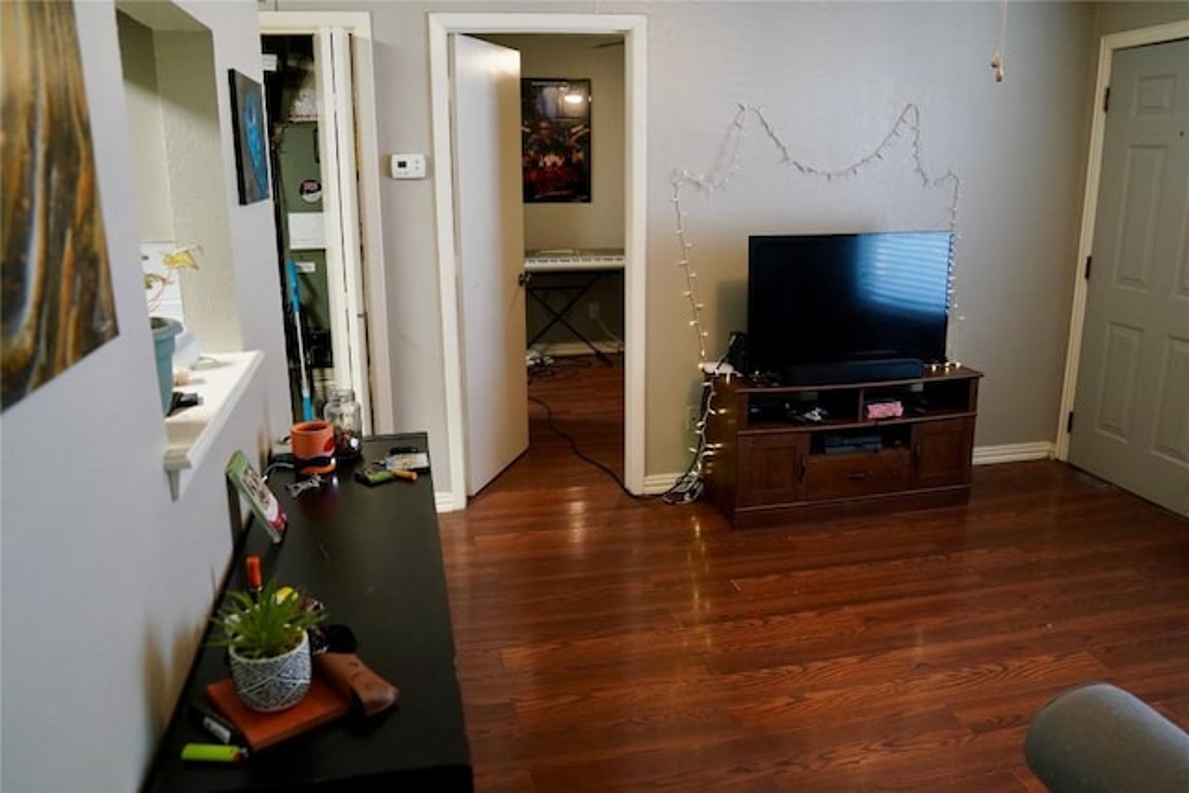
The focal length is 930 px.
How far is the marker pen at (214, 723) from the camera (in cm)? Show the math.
Edges: (191, 702), (233, 743)
Real size across the line of sight ≈ 8.2 cm
Size in pixels = sqrt((233 - 191)^2 + (743 - 702)^2) = 59 px
Distance = focal length * real size / size in pixels = 930 * 8.2 / 59 = 129.3 cm
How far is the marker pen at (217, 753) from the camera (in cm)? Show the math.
Edges: (180, 751), (246, 755)
Real size across the line of sight ≈ 8.9 cm
Size in pixels = sqrt((246 - 180)^2 + (755 - 751)^2) = 66 px
Distance = focal length * real size / size in pixels = 930 * 8.9 / 66 = 125.4 cm
